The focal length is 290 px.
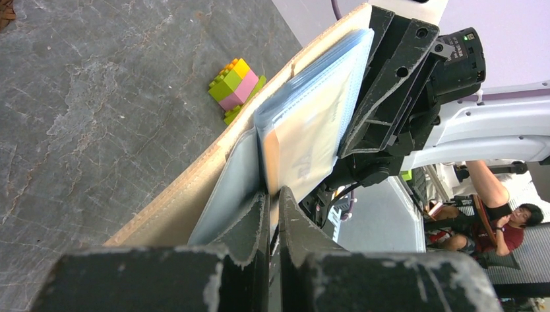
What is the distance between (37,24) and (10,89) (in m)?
0.066

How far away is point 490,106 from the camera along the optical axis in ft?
1.087

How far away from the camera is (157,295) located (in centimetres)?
3.1

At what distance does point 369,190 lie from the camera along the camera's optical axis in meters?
0.674

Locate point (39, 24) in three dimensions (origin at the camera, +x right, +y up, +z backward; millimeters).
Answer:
(-195, 108, -237)

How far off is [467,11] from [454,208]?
3.326 metres

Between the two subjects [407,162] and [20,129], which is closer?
[20,129]

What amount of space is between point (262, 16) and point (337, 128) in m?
0.465

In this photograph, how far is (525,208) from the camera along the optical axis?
276.5 centimetres

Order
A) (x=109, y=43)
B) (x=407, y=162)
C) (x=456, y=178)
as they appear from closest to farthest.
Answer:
(x=109, y=43)
(x=407, y=162)
(x=456, y=178)

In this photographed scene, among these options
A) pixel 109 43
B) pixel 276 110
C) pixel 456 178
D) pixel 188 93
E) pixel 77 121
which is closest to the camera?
pixel 276 110

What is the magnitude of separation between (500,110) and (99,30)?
0.445 meters

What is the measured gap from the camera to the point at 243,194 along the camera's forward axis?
119 millimetres

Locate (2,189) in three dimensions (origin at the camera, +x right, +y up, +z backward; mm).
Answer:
(-179, -22, -187)

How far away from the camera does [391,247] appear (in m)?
0.667

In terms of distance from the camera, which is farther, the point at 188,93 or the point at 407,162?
the point at 407,162

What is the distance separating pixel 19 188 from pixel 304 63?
210 millimetres

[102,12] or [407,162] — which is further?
[407,162]

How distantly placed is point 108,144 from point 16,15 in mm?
118

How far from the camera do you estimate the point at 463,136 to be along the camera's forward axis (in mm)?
364

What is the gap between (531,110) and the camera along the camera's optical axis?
0.324 metres

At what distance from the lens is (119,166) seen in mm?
249

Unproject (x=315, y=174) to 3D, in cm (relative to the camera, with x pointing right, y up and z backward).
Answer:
(2.4, -1.1, -16.7)
